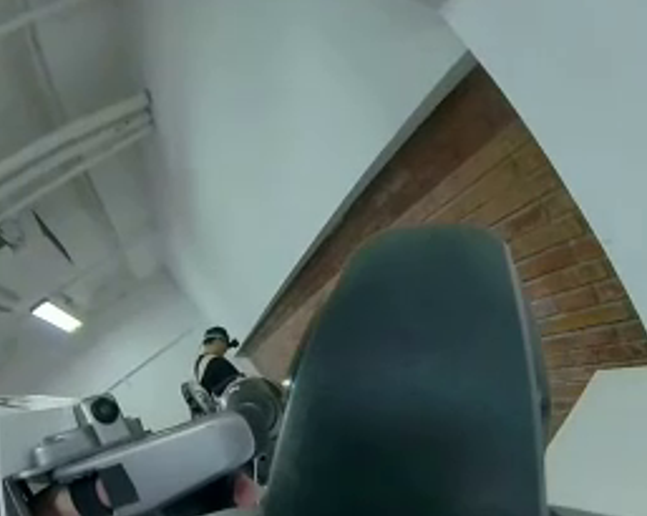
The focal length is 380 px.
Give the depth of the spot at (451, 202) relative to the camera. (Unit: feet) Just the number.
Answer: 3.2
Of the spot at (207, 172) and the handset at pixel (396, 419), which one is farther from the camera?
Answer: spot at (207, 172)
between the spot at (585, 205) and the spot at (137, 386) which is further from camera
Answer: spot at (137, 386)
Which of these two is further from the camera: the spot at (275, 252), the spot at (212, 225)?
Answer: spot at (212, 225)
distance camera the spot at (547, 185)
(Unit: feet) Just the number.
Answer: 2.4
how far is the spot at (207, 172) from the handset at pixel (396, 419) in real life
(Unit: feet) Just the number.
Answer: 6.7
What's the distance between the spot at (212, 225) and the spot at (451, 202)? (Unit: feet) Just the number.
Answer: 5.7
